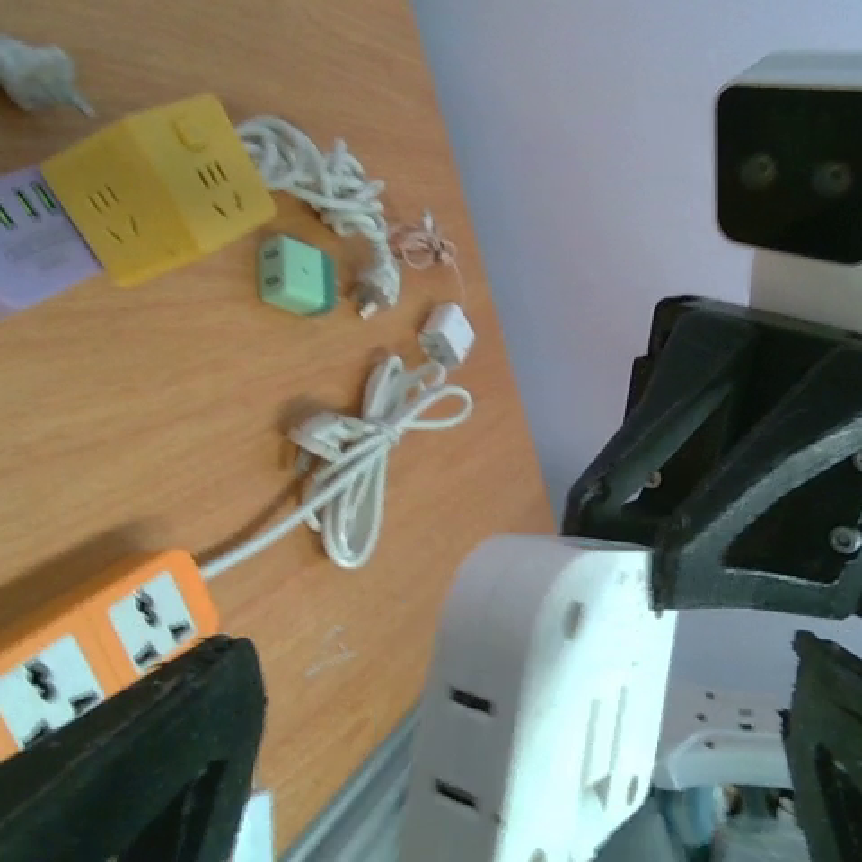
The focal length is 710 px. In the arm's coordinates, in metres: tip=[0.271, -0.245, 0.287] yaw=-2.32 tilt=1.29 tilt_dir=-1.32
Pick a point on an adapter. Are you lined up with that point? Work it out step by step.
Adapter: at (15, 250)
Where the gripper would land, going straight down: (510, 675)
Offset right in the picture ≈ 0.004 m
Offset up in the picture ≈ 0.180 m
Picture right, in the arm's axes = (cos(yaw), sin(yaw)) = (cos(-2.32), sin(-2.32)) = (-0.681, -0.732)
Picture up, in the arm's axes = (-sin(yaw), cos(yaw)) = (0.732, -0.681)
Move = offset right × picture right + offset up × picture up = 0.004 × (-0.681, -0.732) + 0.180 × (0.732, -0.681) = (0.129, -0.126) m
Goal = tip + move = (0.271, -0.245) + (0.129, -0.126) = (0.400, -0.371) m
Length of the move = √(0.129² + (-0.126)²) = 0.180 m
Lined up (within 0.02 m)? 0.180 ≥ 0.02, so no
